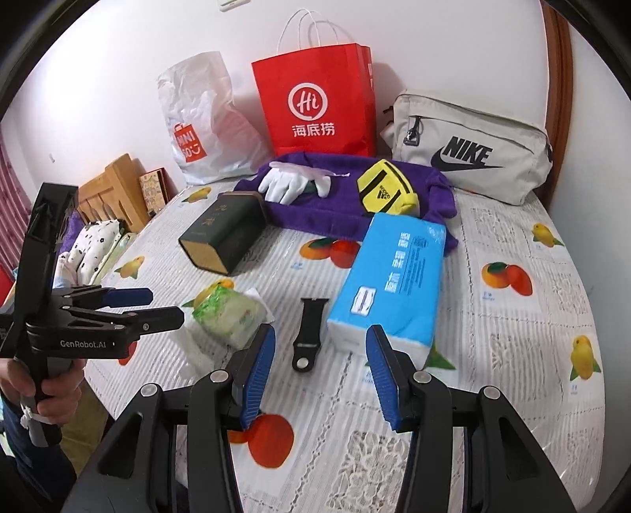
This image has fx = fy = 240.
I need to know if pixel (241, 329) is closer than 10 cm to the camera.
No.
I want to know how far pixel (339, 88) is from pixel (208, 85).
27.0 cm.
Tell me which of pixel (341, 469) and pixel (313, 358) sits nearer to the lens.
Pixel (341, 469).
